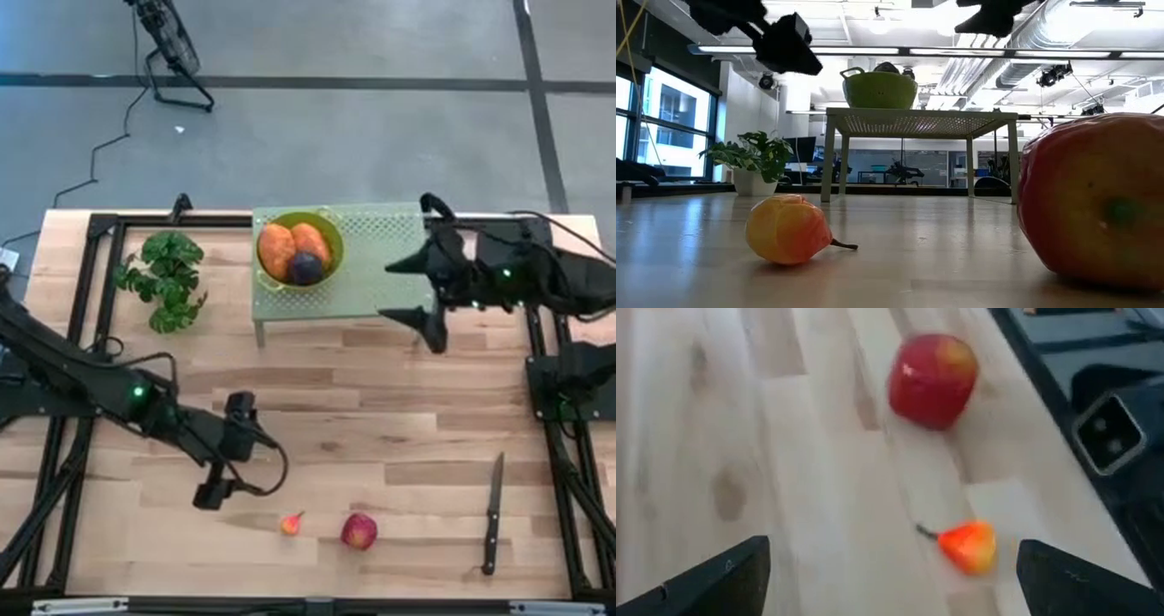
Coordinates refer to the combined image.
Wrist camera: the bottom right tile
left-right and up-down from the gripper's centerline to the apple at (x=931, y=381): right by 3.7cm, up by 3.6cm
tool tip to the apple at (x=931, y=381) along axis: 16.7cm
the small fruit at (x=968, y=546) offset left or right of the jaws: right by 5.3cm
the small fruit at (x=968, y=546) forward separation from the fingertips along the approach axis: 10.9cm
